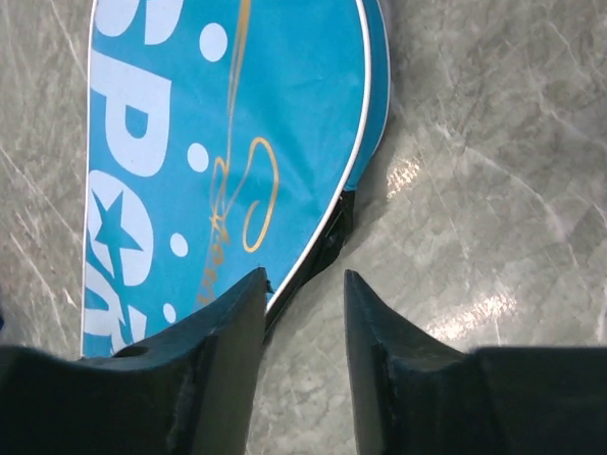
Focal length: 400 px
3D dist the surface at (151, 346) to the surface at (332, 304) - 7.9 in.
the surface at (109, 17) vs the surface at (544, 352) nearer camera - The surface at (544, 352).
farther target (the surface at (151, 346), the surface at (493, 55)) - The surface at (493, 55).
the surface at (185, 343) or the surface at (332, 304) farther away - The surface at (332, 304).
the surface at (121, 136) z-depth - 11.7 in.
